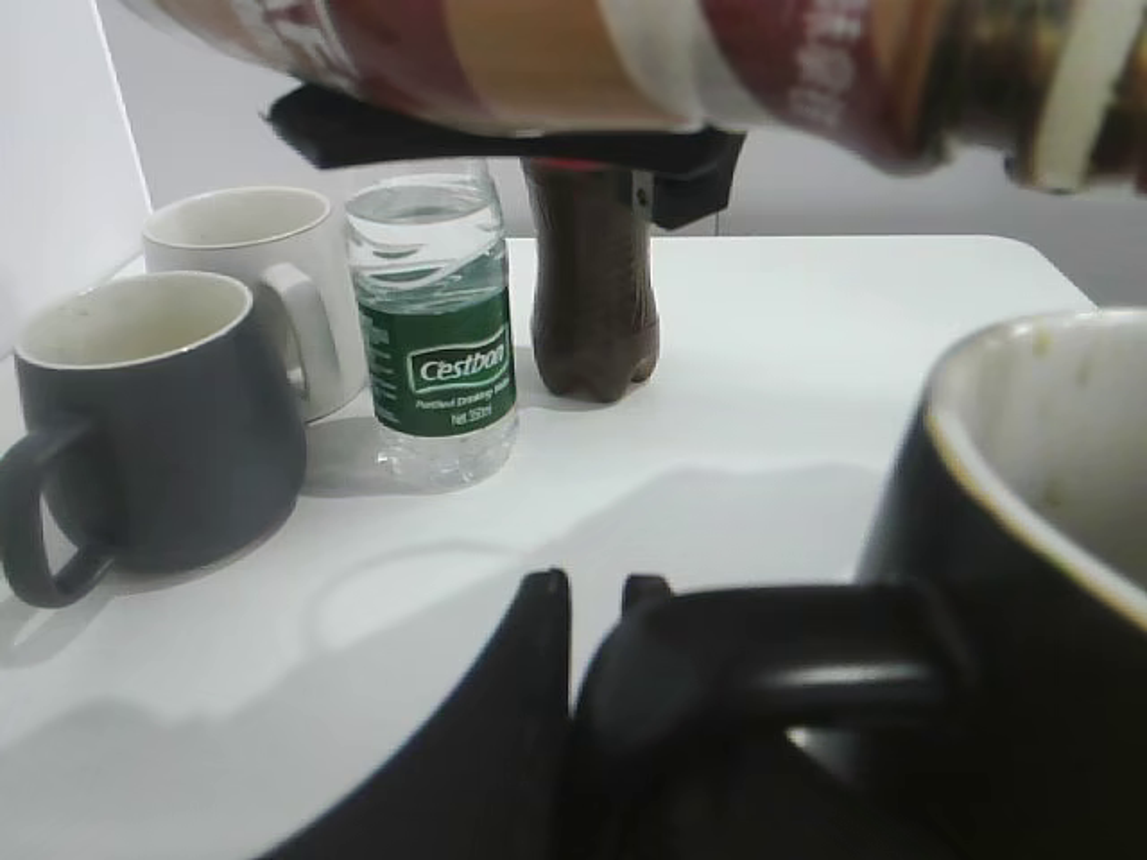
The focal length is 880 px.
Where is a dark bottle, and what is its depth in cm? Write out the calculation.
Pixel: (595, 309)
Edges: (539, 282), (650, 277)
Span in the image = √((650 - 539)² + (282 - 277)²) = 111 px
Actual span ≈ 5.0 cm
Distance = focal length · actual span / span in the image = 880 · 5.0 / 111 = 39.6 cm
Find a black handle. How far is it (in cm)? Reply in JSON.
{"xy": [25, 466], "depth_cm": 26.1}
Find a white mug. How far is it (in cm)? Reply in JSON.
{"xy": [316, 318], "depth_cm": 36.2}
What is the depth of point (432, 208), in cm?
30.8
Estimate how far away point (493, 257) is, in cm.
32.5
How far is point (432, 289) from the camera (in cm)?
31.3
